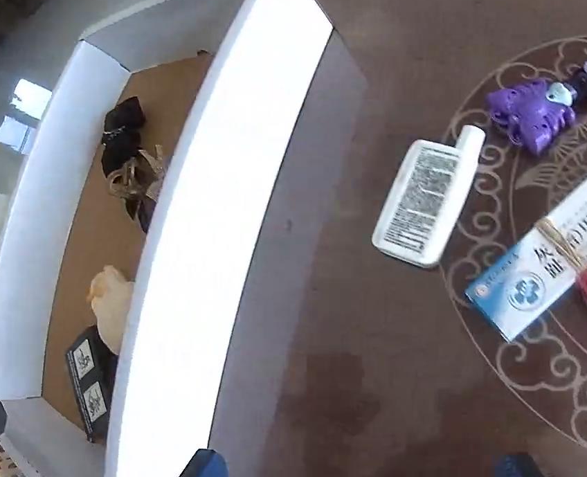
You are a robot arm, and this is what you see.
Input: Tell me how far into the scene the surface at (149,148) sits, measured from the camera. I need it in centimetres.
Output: about 46.4 centimetres
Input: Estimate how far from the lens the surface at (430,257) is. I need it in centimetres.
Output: about 26.3 centimetres
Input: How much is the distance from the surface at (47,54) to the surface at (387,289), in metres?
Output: about 2.868 metres
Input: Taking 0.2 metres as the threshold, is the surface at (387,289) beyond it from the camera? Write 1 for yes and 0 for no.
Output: 1
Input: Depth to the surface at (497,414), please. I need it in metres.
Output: about 0.229 metres
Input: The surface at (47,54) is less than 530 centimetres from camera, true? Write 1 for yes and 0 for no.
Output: 1
